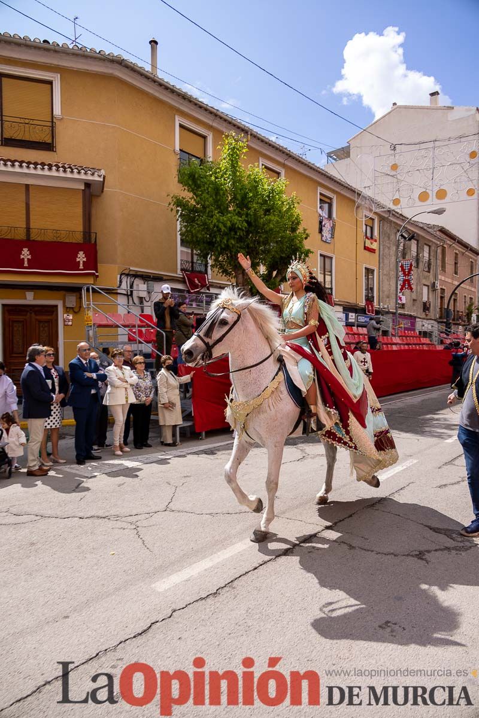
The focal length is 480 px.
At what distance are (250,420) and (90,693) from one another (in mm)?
2384

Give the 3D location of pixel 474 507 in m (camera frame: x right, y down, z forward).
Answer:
(2.23, 1.41, 4.53)

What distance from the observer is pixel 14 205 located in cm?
1496

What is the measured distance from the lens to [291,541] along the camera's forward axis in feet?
14.1

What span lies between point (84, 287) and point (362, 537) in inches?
455

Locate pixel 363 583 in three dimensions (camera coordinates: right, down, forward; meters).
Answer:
(0.92, 1.66, 3.54)

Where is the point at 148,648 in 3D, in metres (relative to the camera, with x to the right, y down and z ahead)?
(-0.53, 1.70, 2.79)

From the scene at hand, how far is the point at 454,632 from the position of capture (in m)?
2.94

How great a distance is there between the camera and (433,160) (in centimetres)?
2284

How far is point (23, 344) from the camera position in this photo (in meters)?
15.6

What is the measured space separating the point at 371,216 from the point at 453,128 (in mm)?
9161

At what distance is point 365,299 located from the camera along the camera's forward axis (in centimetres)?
3006

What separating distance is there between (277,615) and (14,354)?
577 inches

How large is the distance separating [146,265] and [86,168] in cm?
368

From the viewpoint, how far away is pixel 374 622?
9.96 ft

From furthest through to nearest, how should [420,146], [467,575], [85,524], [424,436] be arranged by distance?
[420,146], [424,436], [85,524], [467,575]

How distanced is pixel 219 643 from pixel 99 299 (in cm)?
1443

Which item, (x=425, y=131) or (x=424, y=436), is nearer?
(x=424, y=436)

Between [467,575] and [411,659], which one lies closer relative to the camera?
[411,659]

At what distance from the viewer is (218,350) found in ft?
13.7

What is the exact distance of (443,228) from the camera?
3519cm

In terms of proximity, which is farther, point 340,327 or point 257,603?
point 340,327

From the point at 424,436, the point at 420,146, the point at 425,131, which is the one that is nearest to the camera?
the point at 424,436
